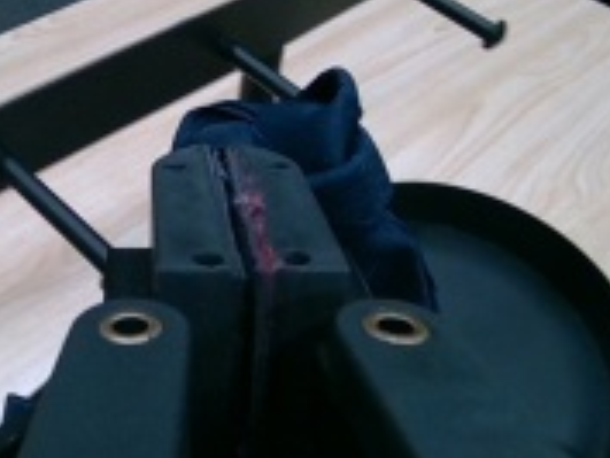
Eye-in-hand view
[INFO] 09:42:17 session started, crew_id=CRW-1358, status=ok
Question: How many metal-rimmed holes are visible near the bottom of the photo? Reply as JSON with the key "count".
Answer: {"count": 2}

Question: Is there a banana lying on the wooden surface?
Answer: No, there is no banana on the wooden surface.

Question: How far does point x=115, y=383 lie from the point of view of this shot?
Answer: 6 centimetres

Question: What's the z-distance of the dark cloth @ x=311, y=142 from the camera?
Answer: 13 centimetres

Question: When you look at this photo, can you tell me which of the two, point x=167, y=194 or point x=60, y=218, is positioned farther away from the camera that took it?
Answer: point x=60, y=218

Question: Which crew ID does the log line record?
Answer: CRW-1358

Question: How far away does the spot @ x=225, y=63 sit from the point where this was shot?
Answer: 19 centimetres

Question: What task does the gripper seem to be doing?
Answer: Handling a piece of fabric

